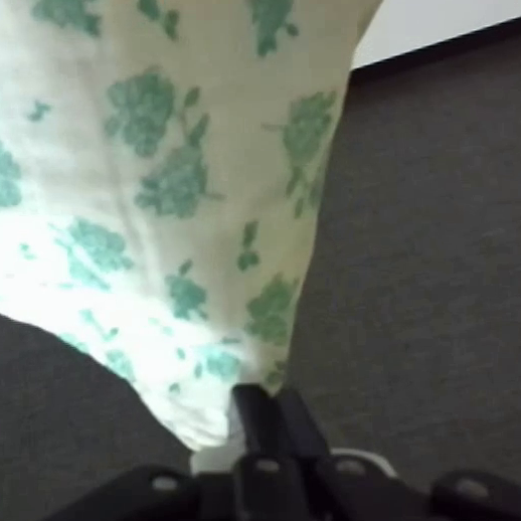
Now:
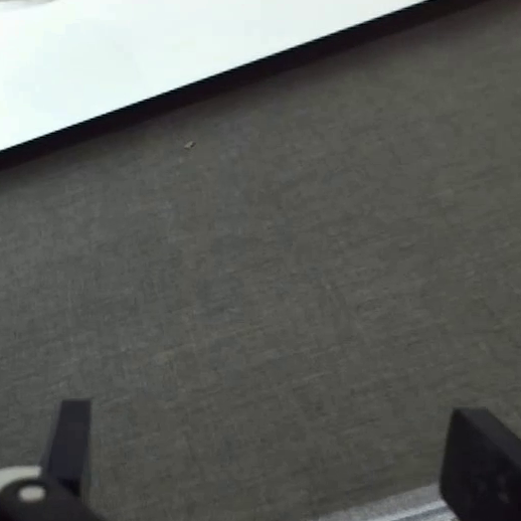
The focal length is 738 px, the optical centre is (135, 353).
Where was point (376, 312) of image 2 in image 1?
[425, 353]
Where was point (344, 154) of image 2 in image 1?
[395, 185]
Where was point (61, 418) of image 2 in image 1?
on the gripper
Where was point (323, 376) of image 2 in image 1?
[371, 416]
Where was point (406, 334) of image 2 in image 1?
[454, 378]
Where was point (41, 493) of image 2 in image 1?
on the gripper
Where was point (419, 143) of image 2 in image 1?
[471, 178]
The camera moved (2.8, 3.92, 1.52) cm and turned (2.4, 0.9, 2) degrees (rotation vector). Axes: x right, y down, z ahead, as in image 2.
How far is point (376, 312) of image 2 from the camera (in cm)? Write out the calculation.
Match in image 1: (425, 353)
Lens distortion: small
With the camera's turn undone = (425, 353) rotated by (-2.4, -0.9, -2) degrees = (412, 374)
Shift in y = 374 - 312 = 62 px
Pixels from centre = 374 - 353 = 21 px
Depth = (focal length * move down - pixels from centre * move ahead) / shift = (738 * 3.92 - 21 * 1.52) / 62 = (2892.96 - 31.92) / 62 = 2861.04 / 62 = 46.1 cm
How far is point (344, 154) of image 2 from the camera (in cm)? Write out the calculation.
Match in image 1: (395, 185)
Lens distortion: small
With the camera's turn undone = (395, 185) rotated by (-2.4, -0.9, -2) degrees = (374, 209)
Shift in y = 209 - 154 = 55 px
Pixels from centre = 209 - 353 = -144 px
Depth = (focal length * move down - pixels from centre * move ahead) / shift = (738 * 3.92 - (-144) * 1.52) / 55 = (2892.96 - (-218.88)) / 55 = 3111.84 / 55 = 56.6 cm
